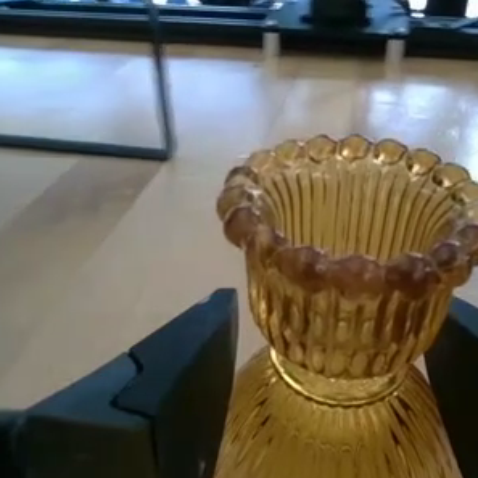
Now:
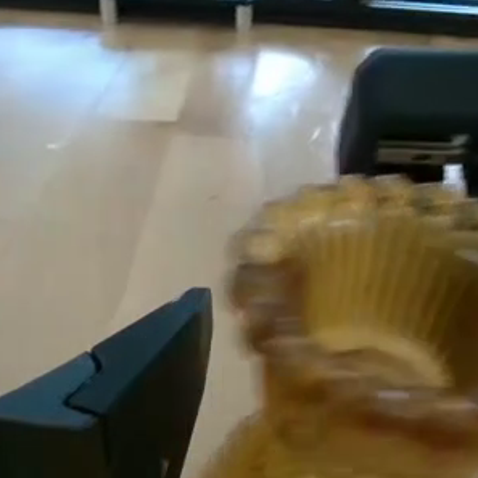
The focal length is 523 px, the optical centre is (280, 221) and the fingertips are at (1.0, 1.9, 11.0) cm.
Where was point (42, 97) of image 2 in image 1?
[220, 116]
